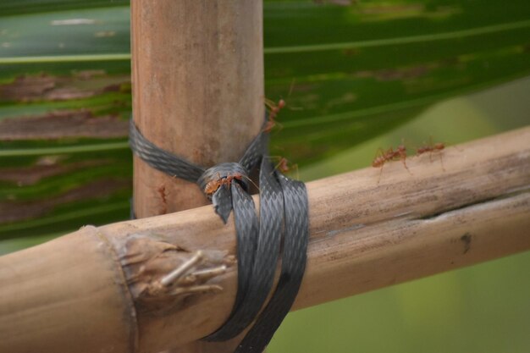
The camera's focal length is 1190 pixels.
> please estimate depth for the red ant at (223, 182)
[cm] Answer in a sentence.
The estimated depth of the red ant at (223, 182) from the camera is 23.0 cm.
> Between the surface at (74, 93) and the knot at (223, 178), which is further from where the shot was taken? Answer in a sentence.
For the knot at (223, 178) versus the surface at (74, 93), the deeper object is the surface at (74, 93).
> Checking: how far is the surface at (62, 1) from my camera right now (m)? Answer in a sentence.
The surface at (62, 1) is at a depth of 0.270 m.
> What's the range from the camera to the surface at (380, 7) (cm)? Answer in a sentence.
The surface at (380, 7) is at a depth of 28.6 cm.
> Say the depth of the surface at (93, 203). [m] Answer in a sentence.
Relative to the camera, the surface at (93, 203) sits at a depth of 0.284 m.
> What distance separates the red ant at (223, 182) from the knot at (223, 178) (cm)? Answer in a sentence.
The real-world distance between the red ant at (223, 182) and the knot at (223, 178) is approximately 0.1 cm.
